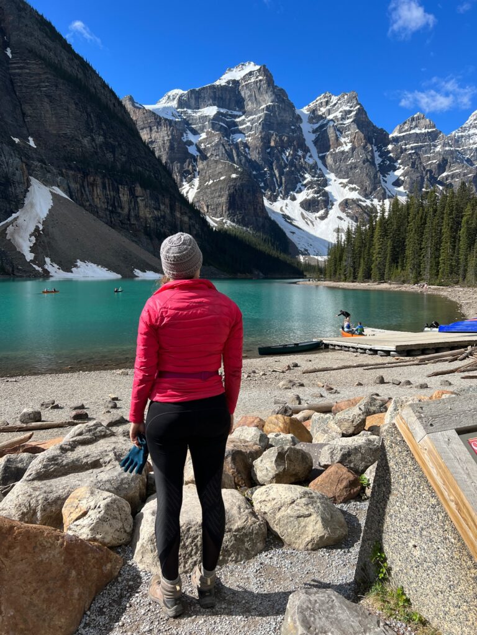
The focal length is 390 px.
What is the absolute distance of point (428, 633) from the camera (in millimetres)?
2527

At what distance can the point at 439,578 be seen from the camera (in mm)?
2496

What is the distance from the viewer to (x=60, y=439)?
7.03 meters

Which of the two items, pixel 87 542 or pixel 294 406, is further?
pixel 294 406

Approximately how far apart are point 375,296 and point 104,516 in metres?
66.7

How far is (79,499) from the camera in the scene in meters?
3.72

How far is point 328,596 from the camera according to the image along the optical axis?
2633mm

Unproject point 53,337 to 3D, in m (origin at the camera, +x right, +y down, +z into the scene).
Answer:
(-12.81, 1.40, 26.81)

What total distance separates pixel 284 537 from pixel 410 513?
60.1 inches

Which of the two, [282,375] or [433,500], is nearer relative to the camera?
[433,500]

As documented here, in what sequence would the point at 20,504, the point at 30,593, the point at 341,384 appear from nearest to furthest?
the point at 30,593 → the point at 20,504 → the point at 341,384

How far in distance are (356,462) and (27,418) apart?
29.3 feet

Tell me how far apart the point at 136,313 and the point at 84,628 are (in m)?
38.3

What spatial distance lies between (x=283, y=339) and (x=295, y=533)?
80.2 feet

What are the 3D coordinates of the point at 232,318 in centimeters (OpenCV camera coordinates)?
(-5, 1, 299)

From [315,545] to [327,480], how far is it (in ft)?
3.23

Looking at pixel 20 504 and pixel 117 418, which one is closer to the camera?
pixel 20 504

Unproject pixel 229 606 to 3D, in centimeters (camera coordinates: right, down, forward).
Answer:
(-7, 228, 305)

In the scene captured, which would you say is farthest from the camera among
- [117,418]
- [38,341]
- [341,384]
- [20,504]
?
[38,341]

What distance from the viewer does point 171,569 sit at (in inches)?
118

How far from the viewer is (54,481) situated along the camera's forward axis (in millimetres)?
4176

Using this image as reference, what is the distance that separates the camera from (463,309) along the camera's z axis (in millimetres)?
43500

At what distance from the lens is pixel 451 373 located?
15.3 meters
